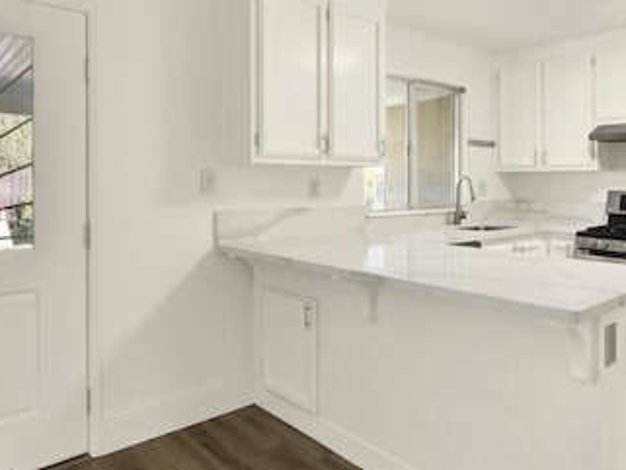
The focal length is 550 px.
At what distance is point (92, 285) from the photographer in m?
2.60

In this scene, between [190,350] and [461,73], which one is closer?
[190,350]

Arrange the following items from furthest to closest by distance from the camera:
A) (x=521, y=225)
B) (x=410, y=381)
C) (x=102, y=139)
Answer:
1. (x=521, y=225)
2. (x=102, y=139)
3. (x=410, y=381)

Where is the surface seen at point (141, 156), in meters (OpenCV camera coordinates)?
(-0.79, -0.38, 2.67)

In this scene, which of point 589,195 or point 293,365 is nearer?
point 293,365

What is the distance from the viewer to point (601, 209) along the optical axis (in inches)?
161

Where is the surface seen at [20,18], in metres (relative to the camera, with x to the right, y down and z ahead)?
(-1.19, -0.90, 2.33)

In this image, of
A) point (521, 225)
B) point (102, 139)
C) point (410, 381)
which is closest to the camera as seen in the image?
point (410, 381)

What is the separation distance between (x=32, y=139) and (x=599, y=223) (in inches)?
152

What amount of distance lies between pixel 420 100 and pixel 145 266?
237 centimetres

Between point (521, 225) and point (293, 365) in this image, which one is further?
point (521, 225)

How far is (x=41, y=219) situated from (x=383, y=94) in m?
1.84

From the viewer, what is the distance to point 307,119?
2.81m

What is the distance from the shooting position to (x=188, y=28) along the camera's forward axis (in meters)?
2.75

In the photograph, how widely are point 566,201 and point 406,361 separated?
2.89 meters

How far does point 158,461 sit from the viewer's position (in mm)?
2605

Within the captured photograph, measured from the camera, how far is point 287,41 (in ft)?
8.90

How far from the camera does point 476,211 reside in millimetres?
4377

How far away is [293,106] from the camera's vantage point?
2.76m

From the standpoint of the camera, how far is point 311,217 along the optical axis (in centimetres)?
322

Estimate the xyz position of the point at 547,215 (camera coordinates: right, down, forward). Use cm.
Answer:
(202, -17, 447)

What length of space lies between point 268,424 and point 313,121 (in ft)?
5.10

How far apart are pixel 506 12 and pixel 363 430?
8.77 ft
